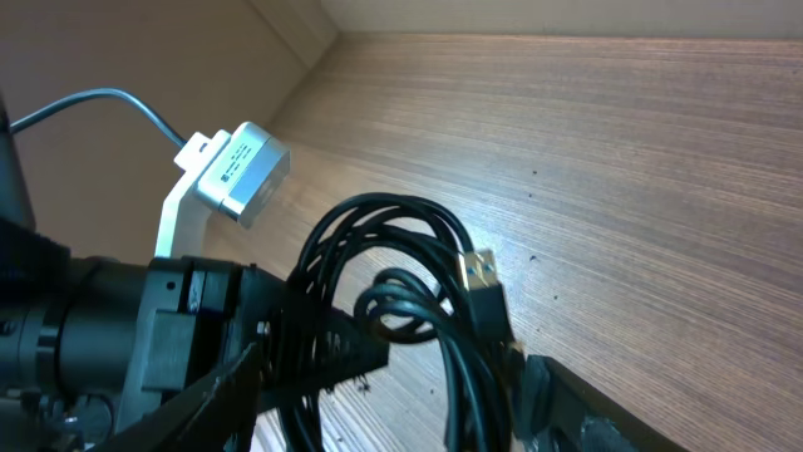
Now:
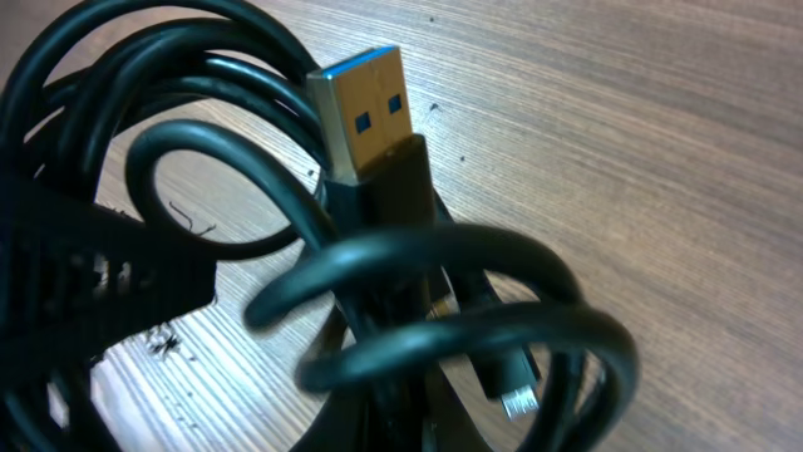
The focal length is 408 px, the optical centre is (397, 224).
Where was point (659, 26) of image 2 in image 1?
[704, 206]
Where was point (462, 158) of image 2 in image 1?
[555, 297]
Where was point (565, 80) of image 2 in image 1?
[633, 243]
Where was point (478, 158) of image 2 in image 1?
[568, 298]
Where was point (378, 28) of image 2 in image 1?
[490, 199]
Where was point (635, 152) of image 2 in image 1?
[694, 299]
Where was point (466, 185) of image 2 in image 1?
[558, 317]
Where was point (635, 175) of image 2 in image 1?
[695, 316]
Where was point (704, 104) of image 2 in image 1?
[748, 265]
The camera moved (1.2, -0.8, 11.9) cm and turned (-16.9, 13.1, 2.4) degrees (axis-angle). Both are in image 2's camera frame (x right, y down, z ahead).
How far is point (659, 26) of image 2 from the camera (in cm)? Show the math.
Same point in image 1: (704, 206)
Lens distortion: small
With the camera's turn undone = (704, 206) rotated by (16.9, -13.1, -2.4) degrees = (587, 80)
Shift in x = 587 - 659 = -72 px
Pixels from centre = 587 - 397 = 190 px
Depth = (focal length * move right - pixels from centre * move ahead) / shift = (408 * 1.2 - 190 * 11.9) / (-72) = (489.6 - 2261) / (-72) = -1771.4 / (-72) = 24.6 cm
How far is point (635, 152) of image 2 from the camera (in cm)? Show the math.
Same point in image 1: (694, 299)
Lens distortion: small
With the camera's turn undone = (694, 299) rotated by (16.9, -13.1, -2.4) degrees = (568, 166)
Shift in x = 568 - 635 = -67 px
Pixels from centre = 568 - 397 = 171 px
Depth = (focal length * move right - pixels from centre * move ahead) / shift = (408 * 1.2 - 171 * 11.9) / (-67) = (489.6 - 2034.9) / (-67) = -1545.3 / (-67) = 23.1 cm
